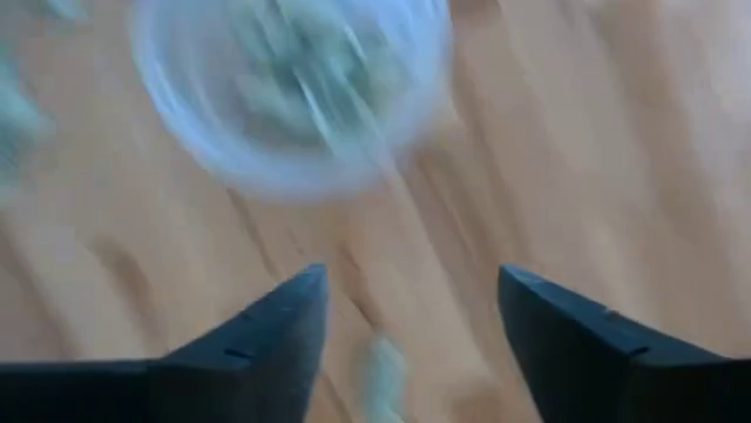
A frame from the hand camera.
> Can you confirm the jaws are lined up with the cup seen at (293,81) to within 5 centimetres? Return a boolean.
false
> How much farther forward along the gripper's pointing direction is the cup seen at (293,81) than the fingertips?
Depth-wise, along the approach, the cup seen at (293,81) lies in front of the fingers by 13.2 centimetres.
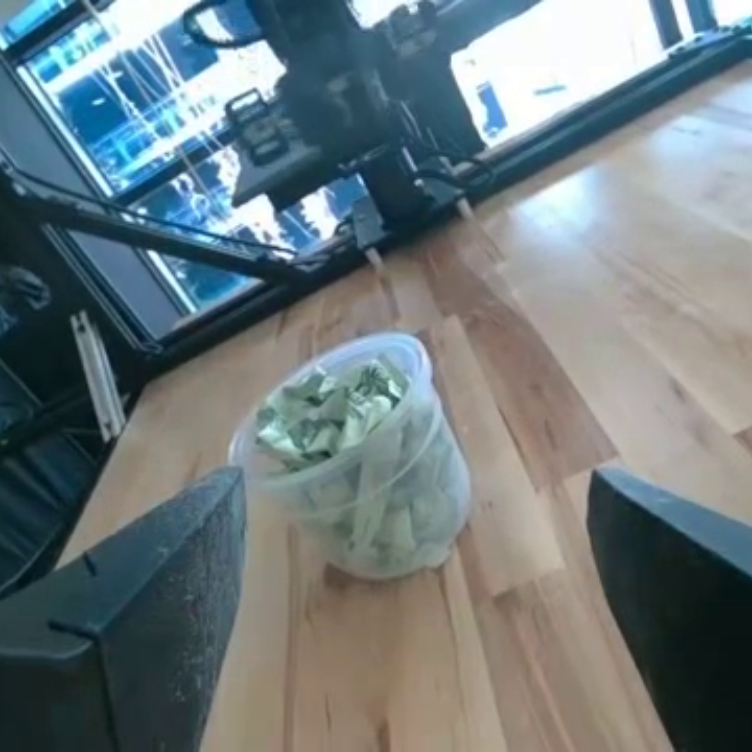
> How much farther forward along the gripper's pointing direction is the Stevia sachets seen at (335,408) than the fingertips?
Depth-wise, along the approach, the Stevia sachets seen at (335,408) lies in front of the fingers by 19.6 centimetres.
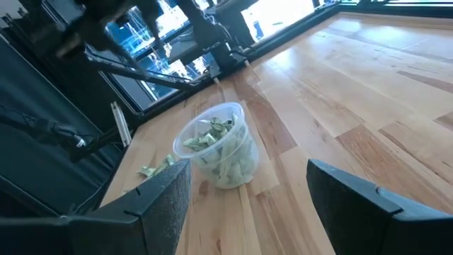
> How much farther forward along the gripper's pointing direction is the cup seen at (220,144) than the fingertips?
Depth-wise, along the approach, the cup seen at (220,144) lies in front of the fingers by 14.5 centimetres.
